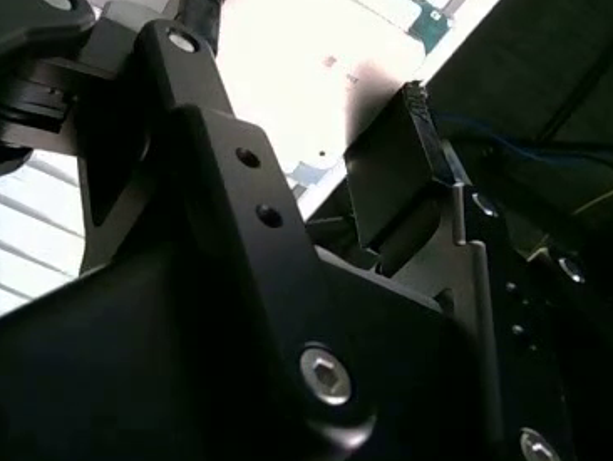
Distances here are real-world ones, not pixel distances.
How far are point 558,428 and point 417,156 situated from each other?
0.07 meters

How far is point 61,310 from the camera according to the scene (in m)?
0.07

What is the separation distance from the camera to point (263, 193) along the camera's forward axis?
8.6 centimetres

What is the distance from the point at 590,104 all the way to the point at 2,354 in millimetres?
1426

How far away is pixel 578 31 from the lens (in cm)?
124.6

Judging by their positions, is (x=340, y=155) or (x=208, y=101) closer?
(x=208, y=101)

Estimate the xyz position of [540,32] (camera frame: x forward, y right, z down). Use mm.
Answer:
(1244, 431, -367)

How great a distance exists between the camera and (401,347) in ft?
0.30

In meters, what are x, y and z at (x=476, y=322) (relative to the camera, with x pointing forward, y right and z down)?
(0.096, 0.023, 0.013)

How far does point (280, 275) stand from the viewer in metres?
0.08

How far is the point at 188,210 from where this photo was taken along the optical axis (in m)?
0.09

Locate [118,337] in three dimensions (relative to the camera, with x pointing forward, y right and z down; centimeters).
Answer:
(6.8, -2.0, 1.1)

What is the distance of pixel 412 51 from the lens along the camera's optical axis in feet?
0.48

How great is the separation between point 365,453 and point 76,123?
0.07m

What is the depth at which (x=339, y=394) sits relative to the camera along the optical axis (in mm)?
68

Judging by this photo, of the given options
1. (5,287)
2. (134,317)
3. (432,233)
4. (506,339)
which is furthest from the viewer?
(5,287)

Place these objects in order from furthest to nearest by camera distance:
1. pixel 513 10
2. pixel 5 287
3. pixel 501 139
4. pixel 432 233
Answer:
pixel 501 139, pixel 513 10, pixel 5 287, pixel 432 233

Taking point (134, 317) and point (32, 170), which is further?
point (32, 170)

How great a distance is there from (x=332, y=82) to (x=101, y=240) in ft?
0.23

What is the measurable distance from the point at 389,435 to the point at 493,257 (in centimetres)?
4.3

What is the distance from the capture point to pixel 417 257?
0.13 metres

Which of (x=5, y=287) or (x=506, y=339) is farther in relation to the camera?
(x=5, y=287)
